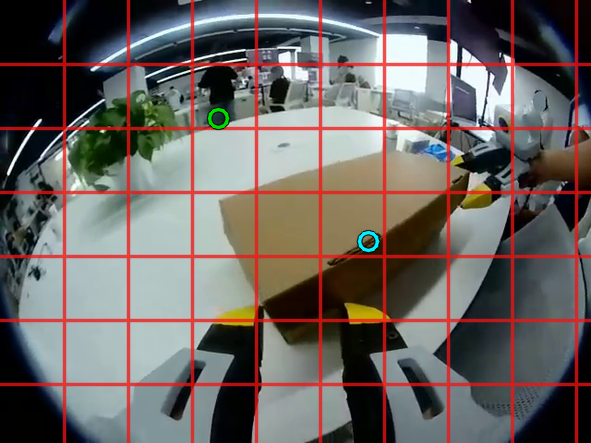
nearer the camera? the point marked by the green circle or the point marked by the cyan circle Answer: point marked by the cyan circle
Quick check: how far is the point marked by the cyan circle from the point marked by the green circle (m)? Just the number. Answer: 2.9
